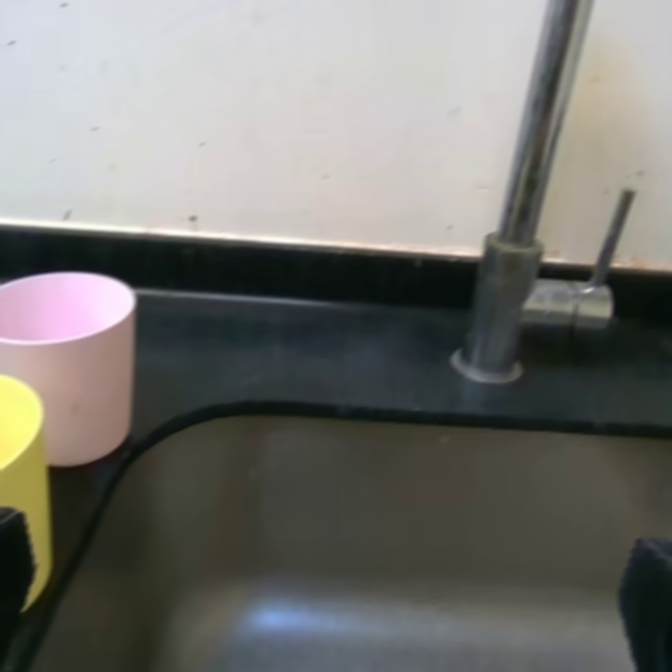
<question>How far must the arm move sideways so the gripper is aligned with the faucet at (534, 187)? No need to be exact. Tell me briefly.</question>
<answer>12 cm right, approximately.</answer>
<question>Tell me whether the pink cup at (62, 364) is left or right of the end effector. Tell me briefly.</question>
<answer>Should be left.</answer>
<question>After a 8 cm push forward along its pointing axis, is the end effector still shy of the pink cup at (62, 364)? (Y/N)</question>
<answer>Y</answer>
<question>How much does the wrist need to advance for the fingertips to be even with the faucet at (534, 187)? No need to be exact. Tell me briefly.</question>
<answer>Looks like 30 cm.</answer>
